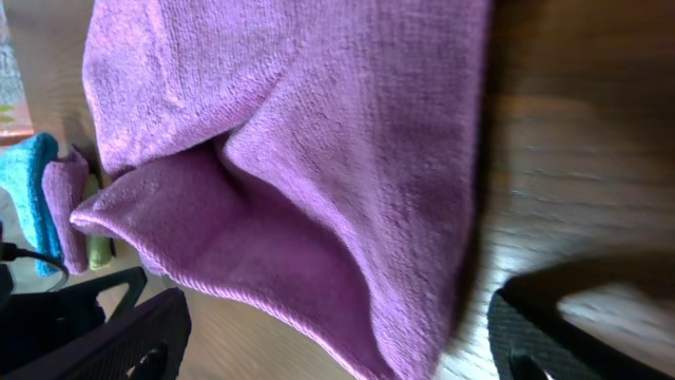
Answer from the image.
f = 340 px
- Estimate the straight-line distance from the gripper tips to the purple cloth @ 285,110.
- 5.8 centimeters
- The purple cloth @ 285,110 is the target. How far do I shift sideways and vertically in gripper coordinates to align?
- 1.4 centimeters to the left, 5.1 centimeters up
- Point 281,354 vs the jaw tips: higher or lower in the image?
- lower
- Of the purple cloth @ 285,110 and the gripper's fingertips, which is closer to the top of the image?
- the purple cloth @ 285,110
